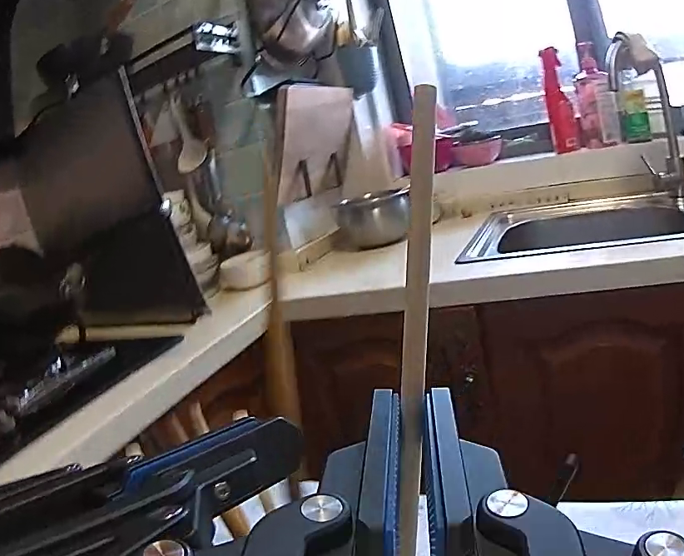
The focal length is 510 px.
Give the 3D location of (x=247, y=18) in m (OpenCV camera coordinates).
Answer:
(-0.210, -0.537, 0.955)

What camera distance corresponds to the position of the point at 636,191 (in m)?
1.07

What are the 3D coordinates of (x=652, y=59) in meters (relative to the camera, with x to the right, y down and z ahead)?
(0.588, -0.430, 0.784)

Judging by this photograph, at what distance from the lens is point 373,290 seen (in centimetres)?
82.5

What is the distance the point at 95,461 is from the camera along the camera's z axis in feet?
1.77

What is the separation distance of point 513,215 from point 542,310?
48.4cm

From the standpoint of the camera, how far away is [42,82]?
1014 millimetres

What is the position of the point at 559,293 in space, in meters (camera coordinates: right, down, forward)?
(0.313, 0.022, 0.688)

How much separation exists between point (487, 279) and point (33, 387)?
72.6 cm

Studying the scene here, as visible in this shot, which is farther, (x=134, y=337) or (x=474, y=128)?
(x=474, y=128)

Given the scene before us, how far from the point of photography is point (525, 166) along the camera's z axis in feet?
3.90

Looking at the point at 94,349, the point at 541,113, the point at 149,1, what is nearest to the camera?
the point at 94,349

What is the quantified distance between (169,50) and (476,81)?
848mm

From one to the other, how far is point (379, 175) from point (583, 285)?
0.71 metres

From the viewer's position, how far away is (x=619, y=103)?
1062mm

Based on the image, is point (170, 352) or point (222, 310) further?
point (222, 310)

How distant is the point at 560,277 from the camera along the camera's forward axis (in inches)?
26.96

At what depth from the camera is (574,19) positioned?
3.674ft

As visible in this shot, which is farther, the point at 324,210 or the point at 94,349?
the point at 324,210

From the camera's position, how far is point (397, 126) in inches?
52.18

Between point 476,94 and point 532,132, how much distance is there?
211mm

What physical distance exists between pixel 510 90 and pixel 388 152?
0.39 m

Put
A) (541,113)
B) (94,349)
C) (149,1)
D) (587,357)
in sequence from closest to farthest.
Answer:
(587,357)
(94,349)
(149,1)
(541,113)
